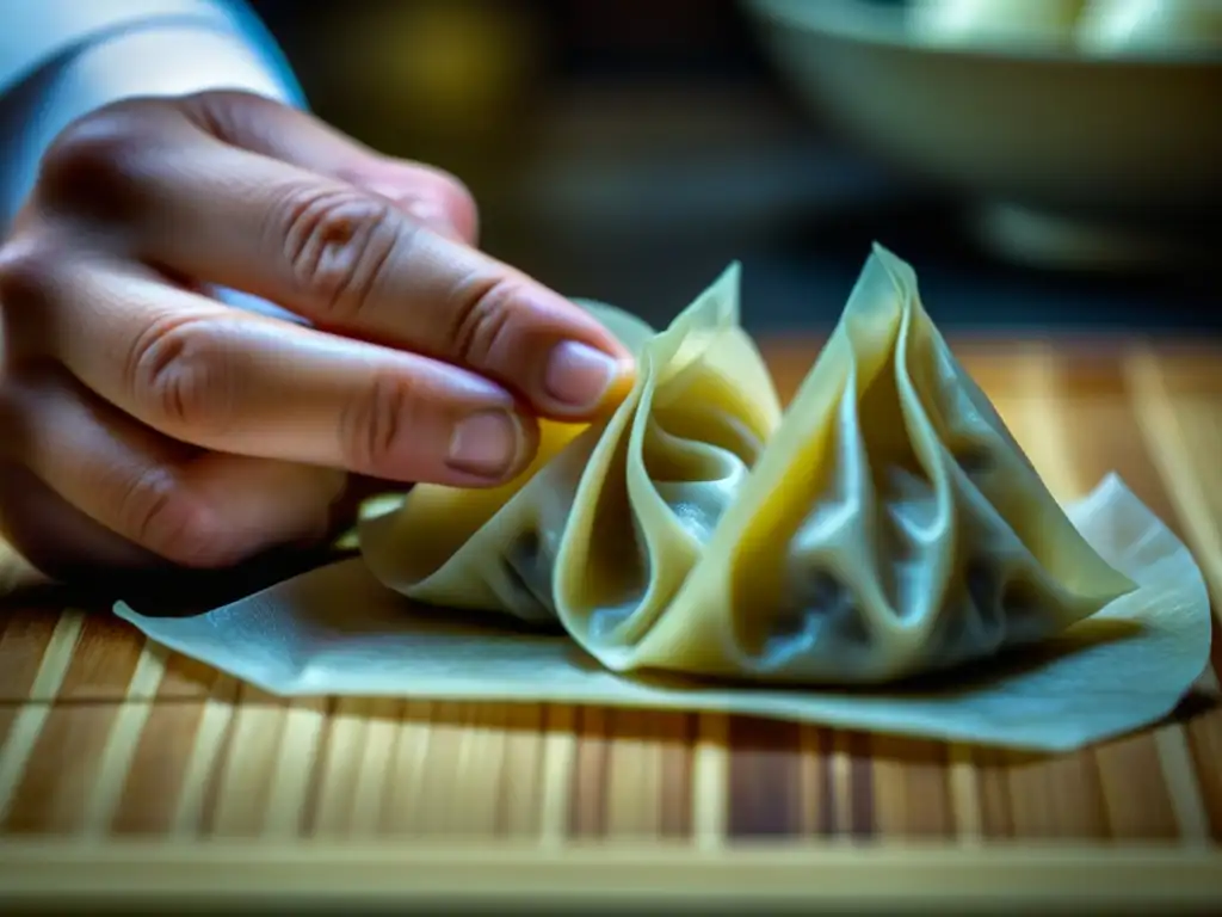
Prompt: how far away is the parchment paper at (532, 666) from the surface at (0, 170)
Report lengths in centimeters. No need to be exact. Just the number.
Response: 17

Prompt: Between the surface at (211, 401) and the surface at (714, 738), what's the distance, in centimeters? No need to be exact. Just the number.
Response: 9

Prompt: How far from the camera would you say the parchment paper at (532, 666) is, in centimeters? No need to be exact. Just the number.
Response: 35

